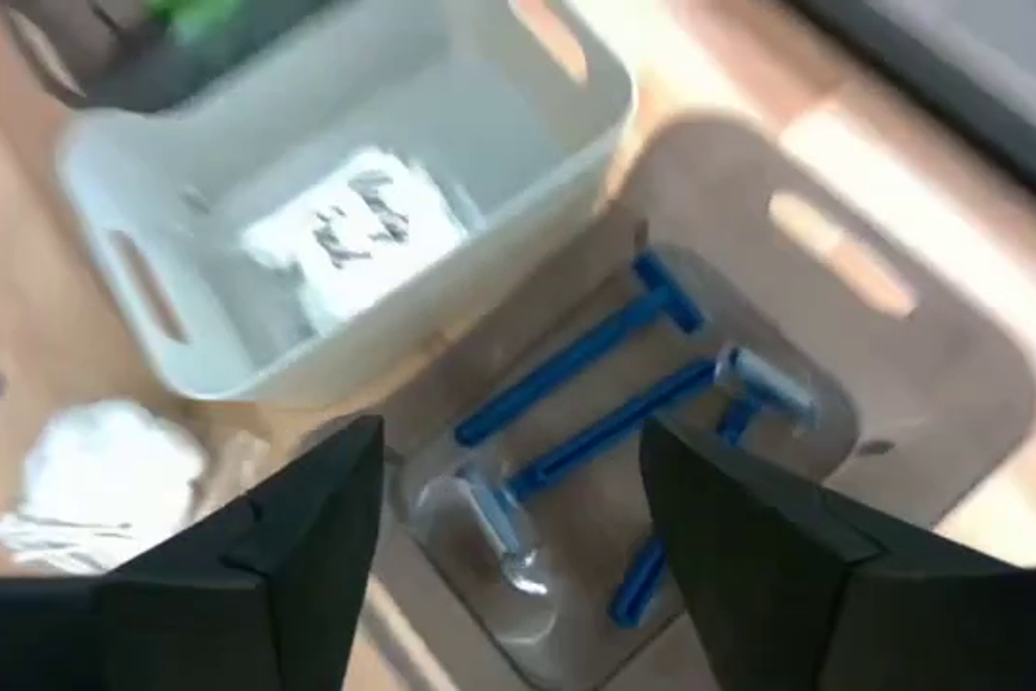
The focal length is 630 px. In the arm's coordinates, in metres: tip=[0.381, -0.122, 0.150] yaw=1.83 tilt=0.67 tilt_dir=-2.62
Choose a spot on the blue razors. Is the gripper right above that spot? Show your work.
Blue razors: at (582, 450)
Going straight down, the gripper lands at: (568, 494)
Offset right in the image: about 0.007 m
Offset up in the image: about 0.018 m
Image right, in the arm's axes = (cos(yaw), sin(yaw)) = (cos(1.83), sin(1.83)) = (-0.256, 0.967)
Image up, in the arm's axes = (-sin(yaw), cos(yaw)) = (-0.967, -0.256)
Move = offset right * image right + offset up * image up = 0.007 * (-0.256, 0.967) + 0.018 * (-0.967, -0.256) = (-0.019, 0.002) m
New position = tip + move = (0.381, -0.122) + (-0.019, 0.002) = (0.362, -0.120) m
Distance to move = sqrt((-0.019)^2 + 0.002^2) = 0.019 m
Lined up (within 0.02 m)? 0.019 < 0.02, so yes
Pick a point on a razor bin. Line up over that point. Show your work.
Razor bin: at (894, 415)
Going straight down, the gripper lands at: (568, 494)
Offset right in the image: about 0.121 m
Offset up in the image: about 0.027 m
Image right, in the arm's axes = (cos(yaw), sin(yaw)) = (cos(1.83), sin(1.83)) = (-0.256, 0.967)
Image up, in the arm's axes = (-sin(yaw), cos(yaw)) = (-0.967, -0.256)
Move = offset right * image right + offset up * image up = 0.121 * (-0.256, 0.967) + 0.027 * (-0.967, -0.256) = (-0.057, 0.110) m
New position = tip + move = (0.381, -0.122) + (-0.057, 0.110) = (0.324, -0.012) m
Distance to move = sqrt((-0.057)^2 + 0.110^2) = 0.124 m
Already lined up (within 0.02 m)? 0.124 >= 0.02, so no
